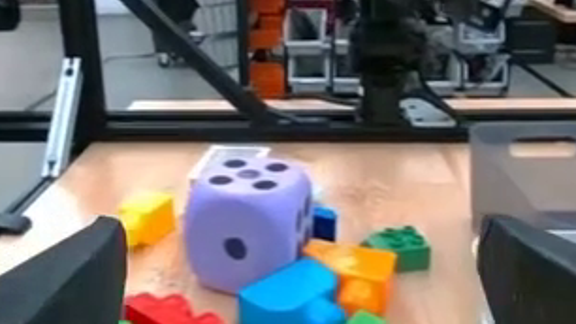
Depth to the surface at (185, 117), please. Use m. 0.787 meters
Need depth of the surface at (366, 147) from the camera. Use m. 0.710 meters
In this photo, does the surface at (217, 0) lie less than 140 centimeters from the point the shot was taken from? No
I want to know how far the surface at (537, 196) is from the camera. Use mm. 559 millimeters
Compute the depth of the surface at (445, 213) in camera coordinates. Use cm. 55.8 centimeters
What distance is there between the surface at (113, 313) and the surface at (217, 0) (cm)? 288.0 centimeters
